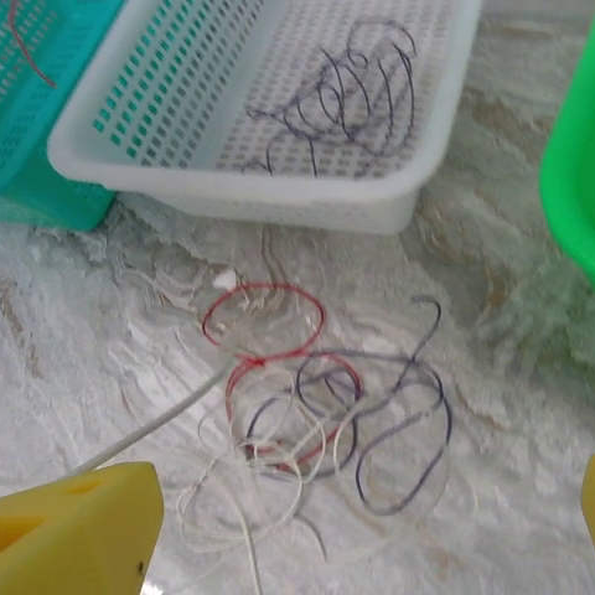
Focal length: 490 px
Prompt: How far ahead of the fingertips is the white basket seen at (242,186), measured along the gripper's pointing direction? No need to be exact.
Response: 0.19 m

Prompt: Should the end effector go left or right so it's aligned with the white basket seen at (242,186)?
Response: left

